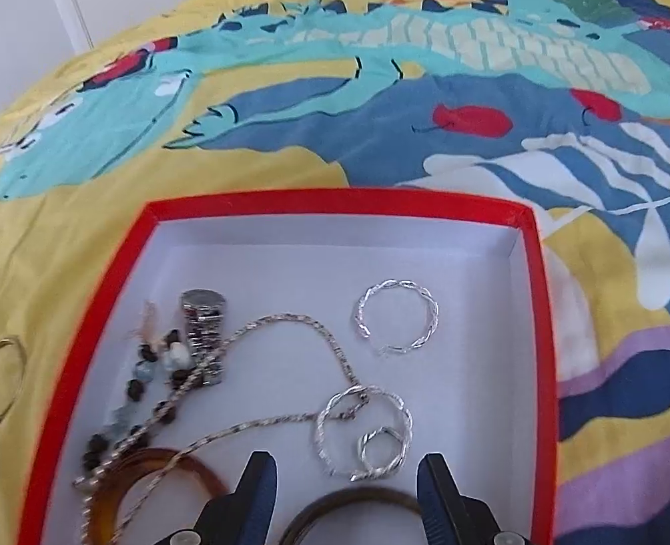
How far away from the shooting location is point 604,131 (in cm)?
27.9

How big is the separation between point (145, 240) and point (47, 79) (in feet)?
3.37

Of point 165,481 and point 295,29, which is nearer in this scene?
point 165,481

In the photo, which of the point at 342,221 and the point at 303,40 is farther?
the point at 303,40

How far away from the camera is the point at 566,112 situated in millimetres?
295

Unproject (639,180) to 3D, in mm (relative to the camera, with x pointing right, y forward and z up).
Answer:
(216, 235, 80)

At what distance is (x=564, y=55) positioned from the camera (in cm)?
39.6

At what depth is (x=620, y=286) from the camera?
0.17m

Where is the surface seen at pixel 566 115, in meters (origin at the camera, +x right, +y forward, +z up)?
(0.189, 0.291, 0.142)

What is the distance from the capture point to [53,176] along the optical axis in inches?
14.15

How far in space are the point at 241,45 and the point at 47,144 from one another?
28.9cm

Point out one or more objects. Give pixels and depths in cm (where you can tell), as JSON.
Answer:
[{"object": "watch", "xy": [203, 311], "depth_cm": 20.1}, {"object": "silver chain", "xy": [285, 317]}, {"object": "small ring", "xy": [380, 448]}]

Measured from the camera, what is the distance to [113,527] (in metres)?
0.14

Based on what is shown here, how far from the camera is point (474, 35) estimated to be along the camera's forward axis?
42.8 centimetres

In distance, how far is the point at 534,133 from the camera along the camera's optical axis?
277 mm

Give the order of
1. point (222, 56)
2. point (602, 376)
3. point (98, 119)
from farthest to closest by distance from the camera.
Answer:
point (222, 56), point (98, 119), point (602, 376)

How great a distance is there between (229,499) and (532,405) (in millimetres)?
110

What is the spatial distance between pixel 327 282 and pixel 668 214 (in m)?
0.23
